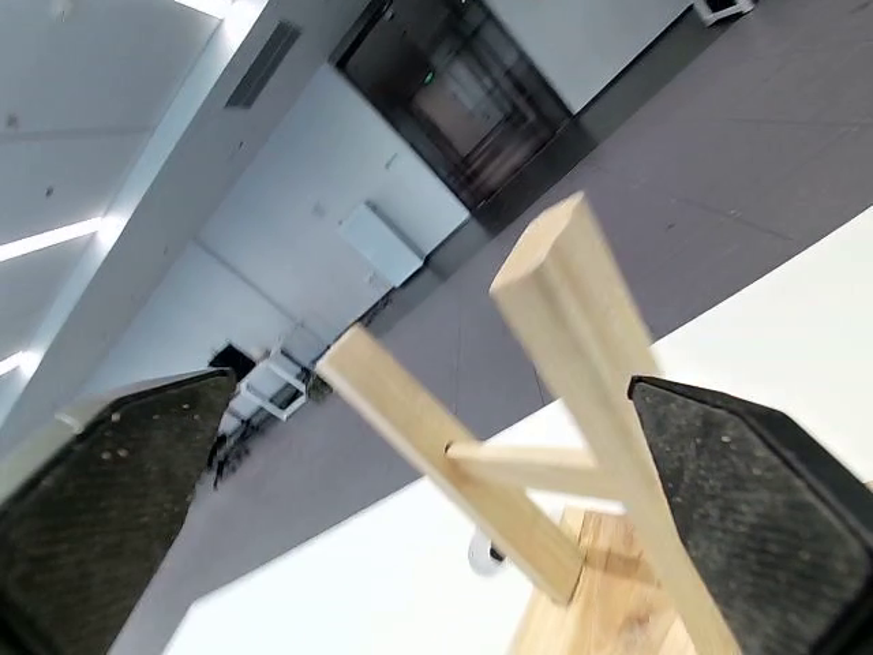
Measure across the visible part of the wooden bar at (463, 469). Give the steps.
True span ~ 21.5 cm
Opposite edges: (334, 344), (577, 580)
Span in the image = sqrt((577 - 334)**2 + (580 - 344)**2) = 339 px
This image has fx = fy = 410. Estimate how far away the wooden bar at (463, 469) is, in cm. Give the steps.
Depth = focal length * true span / span in the image = 410 * 21.5 / 339 = 26.0 cm
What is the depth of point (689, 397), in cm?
7.7
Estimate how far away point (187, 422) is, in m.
0.08
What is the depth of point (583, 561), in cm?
27.5
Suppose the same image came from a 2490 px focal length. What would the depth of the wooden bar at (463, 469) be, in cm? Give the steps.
Depth = focal length * true span / span in the image = 2490 * 21.5 / 339 = 157.9 cm
